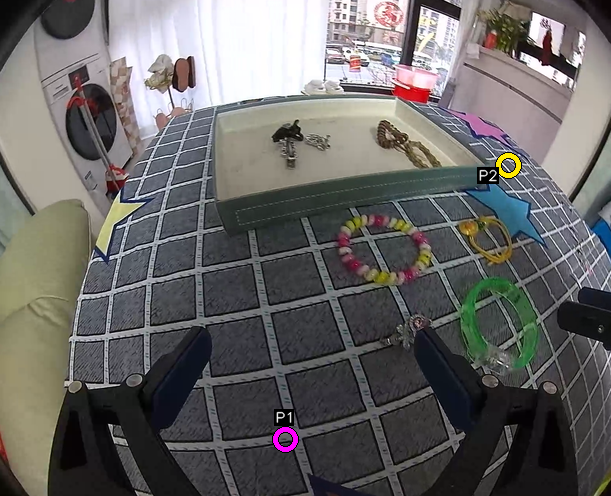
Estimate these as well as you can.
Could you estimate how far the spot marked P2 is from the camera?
Roughly 28.8 cm.
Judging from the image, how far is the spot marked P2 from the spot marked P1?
Roughly 46.9 cm.
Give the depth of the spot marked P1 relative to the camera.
I'd estimate 9.9 cm.
